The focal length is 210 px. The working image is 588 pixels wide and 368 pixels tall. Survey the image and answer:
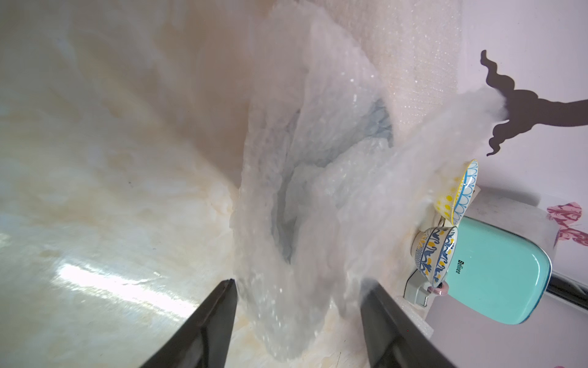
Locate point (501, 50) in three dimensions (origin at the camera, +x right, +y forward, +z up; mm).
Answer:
(346, 343, 200)

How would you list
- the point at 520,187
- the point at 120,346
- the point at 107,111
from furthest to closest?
the point at 520,187 > the point at 120,346 > the point at 107,111

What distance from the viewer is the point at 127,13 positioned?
95 mm

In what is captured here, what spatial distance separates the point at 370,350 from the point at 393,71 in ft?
0.803

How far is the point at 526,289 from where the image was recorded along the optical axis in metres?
0.421

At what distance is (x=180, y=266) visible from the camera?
0.451ft

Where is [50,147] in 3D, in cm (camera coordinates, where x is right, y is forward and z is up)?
(-10.7, 9.0, 1.3)

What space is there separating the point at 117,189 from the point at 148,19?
81 millimetres

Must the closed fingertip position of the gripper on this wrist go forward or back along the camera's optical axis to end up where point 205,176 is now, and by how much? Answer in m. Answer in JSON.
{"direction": "forward", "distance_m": 0.039}

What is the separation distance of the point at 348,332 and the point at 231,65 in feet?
1.238

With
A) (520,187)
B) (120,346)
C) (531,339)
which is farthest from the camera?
(531,339)

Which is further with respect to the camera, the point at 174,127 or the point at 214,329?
the point at 174,127

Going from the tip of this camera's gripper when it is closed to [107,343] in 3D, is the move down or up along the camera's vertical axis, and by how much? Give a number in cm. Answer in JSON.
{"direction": "down", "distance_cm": 4.1}

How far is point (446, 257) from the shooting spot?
15.90 inches

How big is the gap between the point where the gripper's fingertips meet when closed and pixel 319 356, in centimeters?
26.6

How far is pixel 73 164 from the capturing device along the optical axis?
96 millimetres

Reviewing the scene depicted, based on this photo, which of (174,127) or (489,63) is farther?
(489,63)

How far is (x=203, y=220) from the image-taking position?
140 mm

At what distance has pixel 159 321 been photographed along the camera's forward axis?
0.137 m

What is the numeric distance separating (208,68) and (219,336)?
0.412 feet

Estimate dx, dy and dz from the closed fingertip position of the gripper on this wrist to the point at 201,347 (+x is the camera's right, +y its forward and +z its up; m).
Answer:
(-0.029, -0.031, 0.001)

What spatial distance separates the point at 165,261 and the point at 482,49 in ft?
1.747

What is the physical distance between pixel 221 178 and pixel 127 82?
0.068 m

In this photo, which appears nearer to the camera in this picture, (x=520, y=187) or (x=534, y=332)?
(x=520, y=187)

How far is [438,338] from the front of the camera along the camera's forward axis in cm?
68.7

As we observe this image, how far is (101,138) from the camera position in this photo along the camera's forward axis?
0.326 feet

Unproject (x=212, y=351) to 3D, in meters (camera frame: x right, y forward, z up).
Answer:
(-0.030, 0.075, -0.059)
